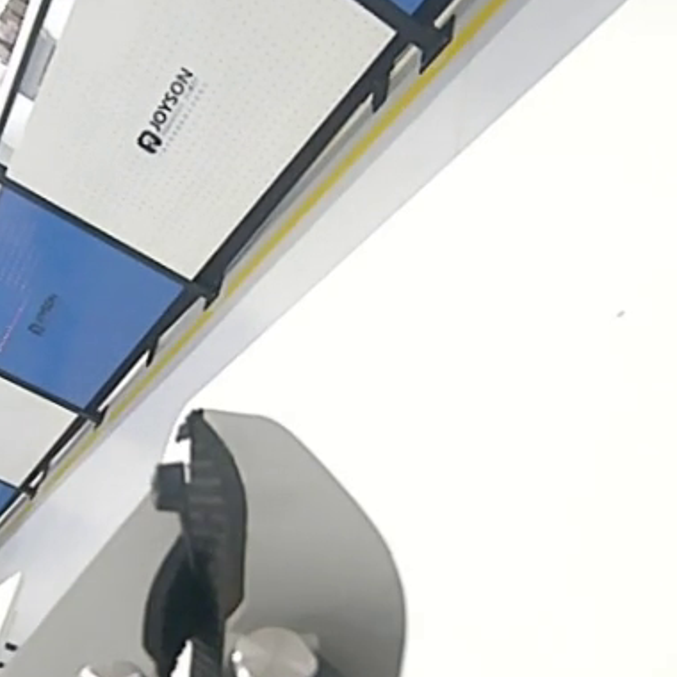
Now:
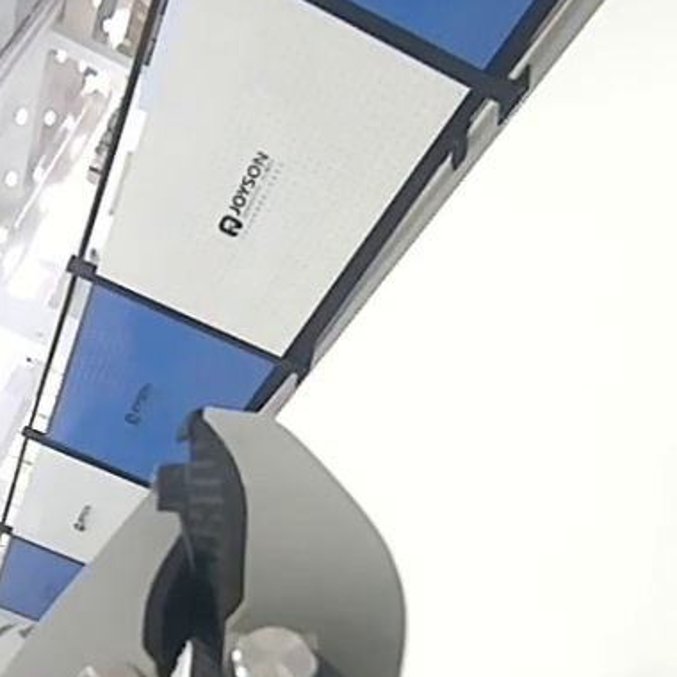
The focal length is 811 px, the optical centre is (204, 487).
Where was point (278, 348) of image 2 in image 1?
[189, 271]
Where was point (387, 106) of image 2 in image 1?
[315, 38]
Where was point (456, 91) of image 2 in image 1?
[383, 32]
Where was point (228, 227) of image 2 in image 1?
[147, 142]
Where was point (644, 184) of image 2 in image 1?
[546, 311]
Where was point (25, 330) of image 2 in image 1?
out of view
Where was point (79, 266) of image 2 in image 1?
out of view
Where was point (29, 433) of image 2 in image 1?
out of view
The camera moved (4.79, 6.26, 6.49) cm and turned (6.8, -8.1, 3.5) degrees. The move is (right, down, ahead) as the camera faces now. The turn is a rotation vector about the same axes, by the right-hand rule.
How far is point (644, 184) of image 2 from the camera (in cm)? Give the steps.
Same point in image 1: (546, 311)
Lens distortion: small
Without the rotation = (546, 311) rotated by (-6.8, 8.1, -3.5) degrees = (672, 376)
Parallax in y = 376 - 184 = 192 px
Pixels from centre = 376 - 487 = -111 px
Depth = (focal length * move down - pixels from centre * move ahead) / parallax = (811 * 6.26 - (-111) * 6.49) / 192 = (5076.86 - (-720.39)) / 192 = 5797.25 / 192 = 30.2 cm
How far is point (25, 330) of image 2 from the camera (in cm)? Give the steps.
Same point in image 1: out of view, so can't triangulate
Depth: about 725.4 cm
